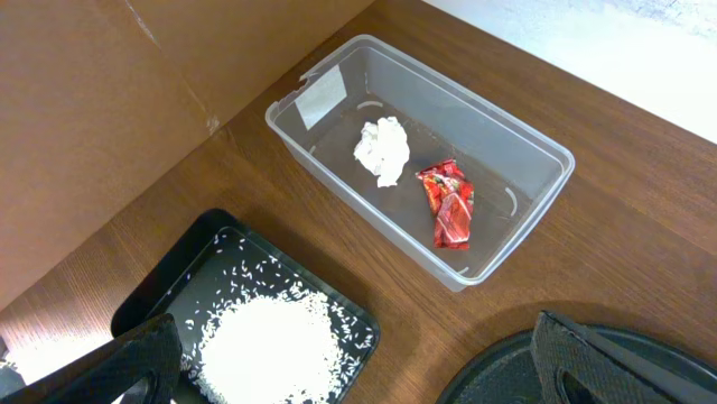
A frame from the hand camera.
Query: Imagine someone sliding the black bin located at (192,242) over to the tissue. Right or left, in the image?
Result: right
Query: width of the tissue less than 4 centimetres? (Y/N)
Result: N
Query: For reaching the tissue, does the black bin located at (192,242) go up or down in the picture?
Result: up
